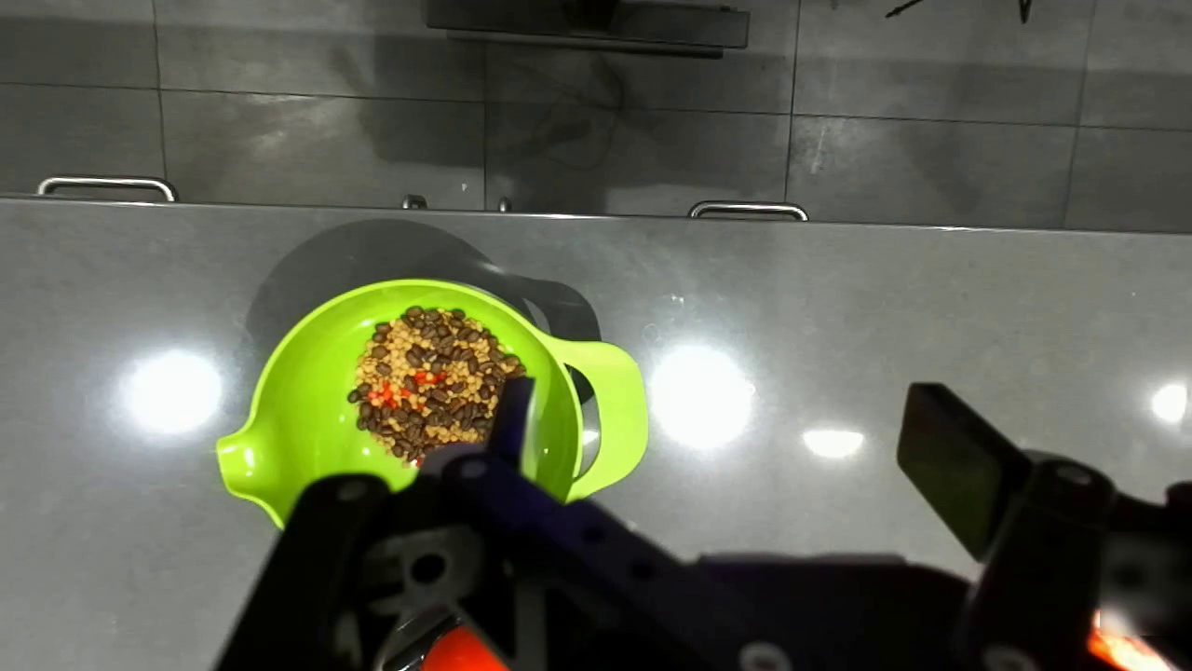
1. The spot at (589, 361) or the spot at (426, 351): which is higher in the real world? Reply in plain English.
The one that's higher is the spot at (589, 361).
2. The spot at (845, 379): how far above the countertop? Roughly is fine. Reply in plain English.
Measured up from the countertop, the spot at (845, 379) is at 0 inches.
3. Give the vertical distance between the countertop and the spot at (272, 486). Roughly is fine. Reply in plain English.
Measured up from the countertop, the spot at (272, 486) is at 3 inches.
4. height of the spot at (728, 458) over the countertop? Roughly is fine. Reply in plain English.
Relative to the countertop, the height of the spot at (728, 458) is 0 inches.
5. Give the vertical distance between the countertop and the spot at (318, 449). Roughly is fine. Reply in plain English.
The spot at (318, 449) is 1 inch above the countertop.
